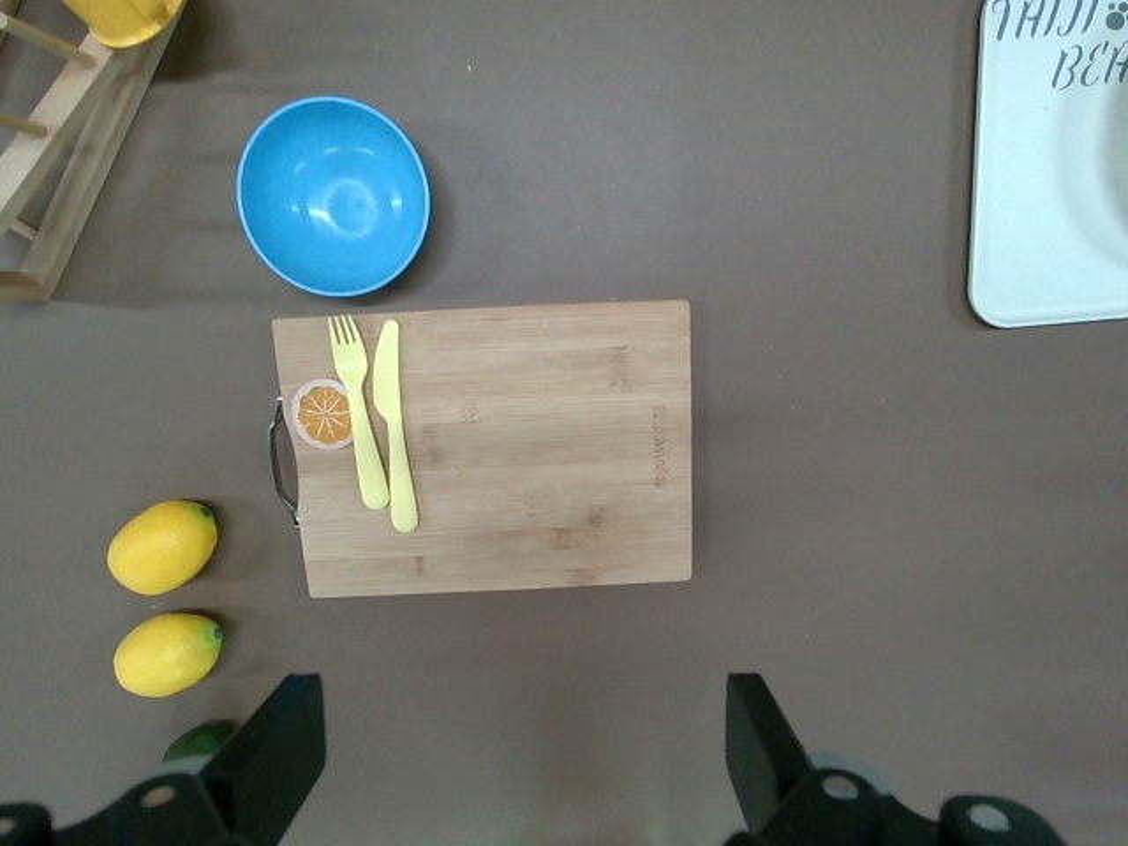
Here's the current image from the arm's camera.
- the orange near [319, 409] est. width (m): 0.046
- the cutting board near [550, 418] depth (m): 0.553
- camera depth of the white plate near [1051, 124] (m): 0.527
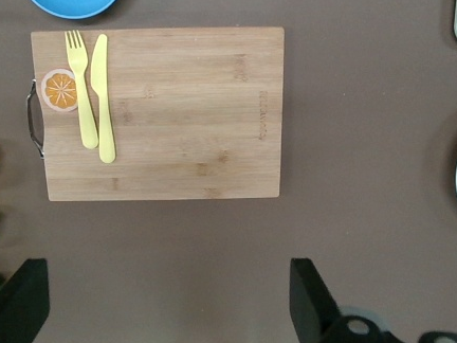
- the orange near [57, 91] depth (m): 0.541
- camera depth of the cutting board near [196, 92] (m): 0.546
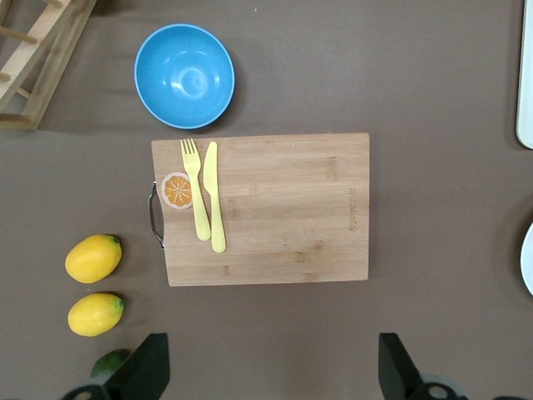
- the orange near [176, 190] depth (m): 0.545
- camera depth of the cutting board near [295, 190] (m): 0.550
